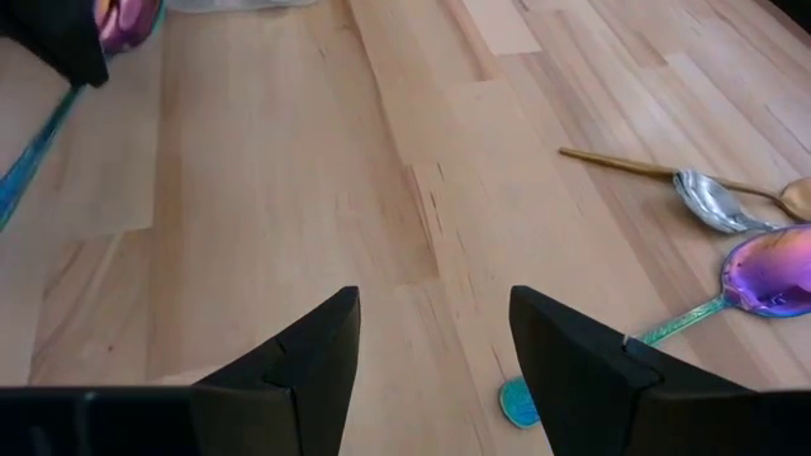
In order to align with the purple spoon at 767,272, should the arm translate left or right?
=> Hmm, right.
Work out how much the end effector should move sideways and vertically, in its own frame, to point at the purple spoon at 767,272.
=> It's 0.177 m right and 0.039 m down.
